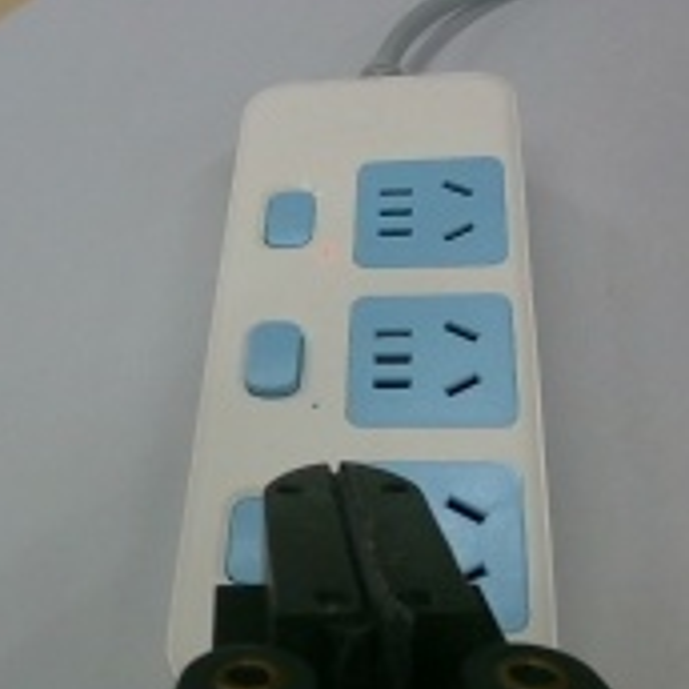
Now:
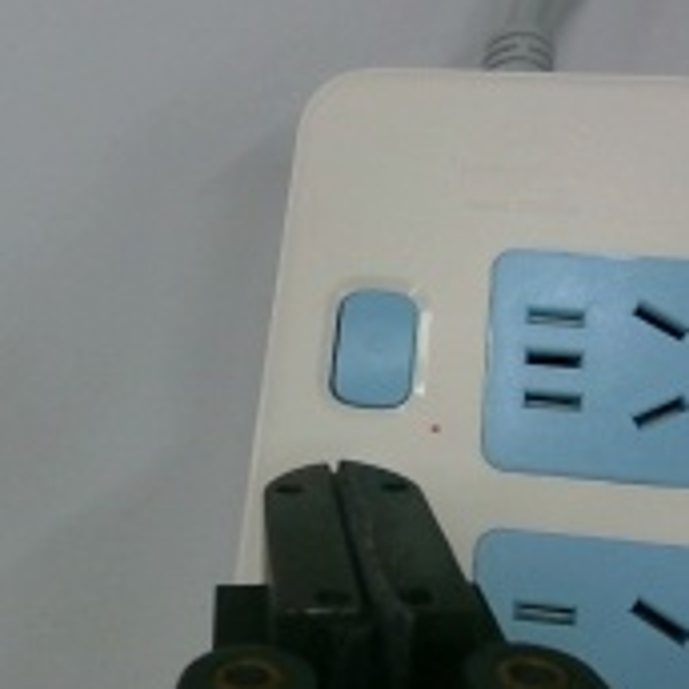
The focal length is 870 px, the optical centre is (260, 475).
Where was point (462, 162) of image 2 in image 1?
[340, 123]
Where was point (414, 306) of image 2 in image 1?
[313, 197]
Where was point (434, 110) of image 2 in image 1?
[323, 100]
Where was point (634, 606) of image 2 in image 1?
[446, 326]
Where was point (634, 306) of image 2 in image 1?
[442, 182]
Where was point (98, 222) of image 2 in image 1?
[119, 205]
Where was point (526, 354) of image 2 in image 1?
[380, 212]
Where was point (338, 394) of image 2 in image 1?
[269, 244]
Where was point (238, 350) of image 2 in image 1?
[213, 267]
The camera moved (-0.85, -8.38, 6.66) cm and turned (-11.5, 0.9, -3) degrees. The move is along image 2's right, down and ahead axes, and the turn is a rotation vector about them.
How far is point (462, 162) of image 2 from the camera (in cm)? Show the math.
Match in image 1: (340, 123)
Lens distortion: small
With the camera's turn undone = (340, 123) rotated by (11.5, -0.9, 3) degrees = (360, -95)
Shift in y = -95 - 162 = -257 px
Pixels from centre = -95 - 475 = -570 px
Depth = (focal length * move down - pixels from centre * move ahead) / shift = (870 * (-8.38) - (-570) * 6.66) / (-257) = (-7290.6 - (-3796.2)) / (-257) = -3494.4 / (-257) = 13.6 cm
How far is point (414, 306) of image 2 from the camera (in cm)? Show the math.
Match in image 1: (313, 197)
Lens distortion: small
With the camera's turn undone = (313, 197) rotated by (11.5, -0.9, 3) degrees = (324, -8)
Shift in y = -8 - 306 = -314 px
Pixels from centre = -8 - 475 = -483 px
Depth = (focal length * move down - pixels from centre * move ahead) / shift = (870 * (-8.38) - (-483) * 6.66) / (-314) = (-7290.6 - (-3216.78)) / (-314) = -4073.82 / (-314) = 13.0 cm
